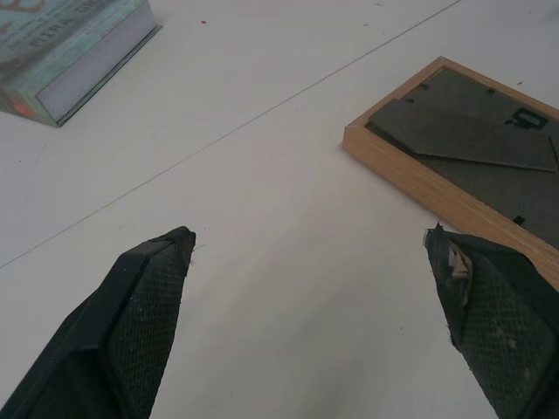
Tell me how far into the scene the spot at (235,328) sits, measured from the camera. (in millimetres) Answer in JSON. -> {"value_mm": 177}
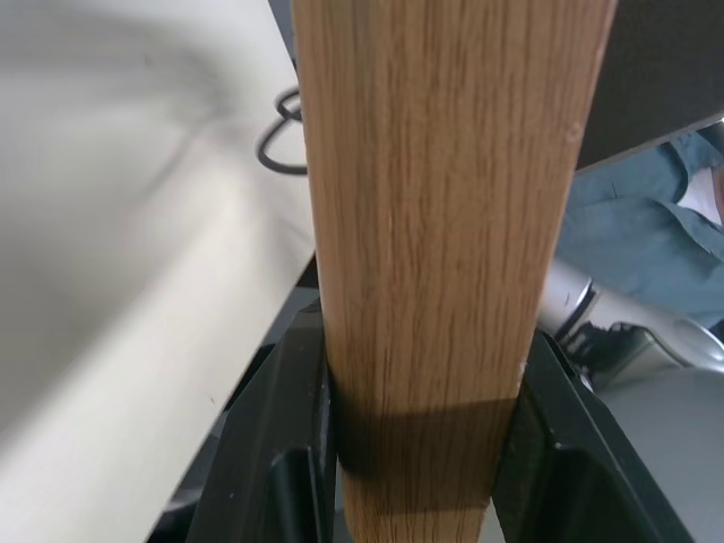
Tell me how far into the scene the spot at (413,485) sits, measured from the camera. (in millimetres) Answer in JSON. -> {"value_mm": 75}
